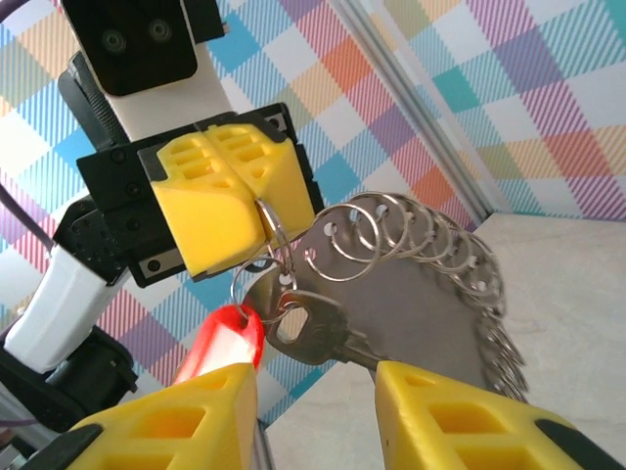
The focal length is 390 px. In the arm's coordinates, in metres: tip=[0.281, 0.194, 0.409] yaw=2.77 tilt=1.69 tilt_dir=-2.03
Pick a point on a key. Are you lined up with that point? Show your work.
Key: at (315, 333)
Going straight down, the gripper lands: below the image
Error right in the image ≈ -0.006 m
Error up in the image ≈ 0.038 m
Image right, in the arm's axes = (cos(yaw), sin(yaw)) = (cos(2.77), sin(2.77)) = (-0.932, 0.363)
Image up, in the arm's axes = (-sin(yaw), cos(yaw)) = (-0.363, -0.932)
Move = error right × image right + error up × image up = -0.006 × (-0.932, 0.363) + 0.038 × (-0.363, -0.932) = (-0.008, -0.038) m
Target = tip + move = (0.281, 0.194) + (-0.008, -0.038) = (0.273, 0.156) m
Length of the move = √((-0.008)² + (-0.038)²) = 0.039 m
Lined up (within 0.02 m)? 0.039 ≥ 0.02, so no
